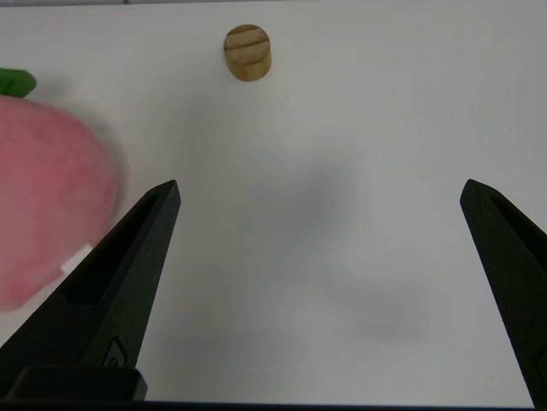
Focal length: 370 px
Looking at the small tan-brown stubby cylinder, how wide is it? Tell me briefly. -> Around 3.2 centimeters, I'd say.
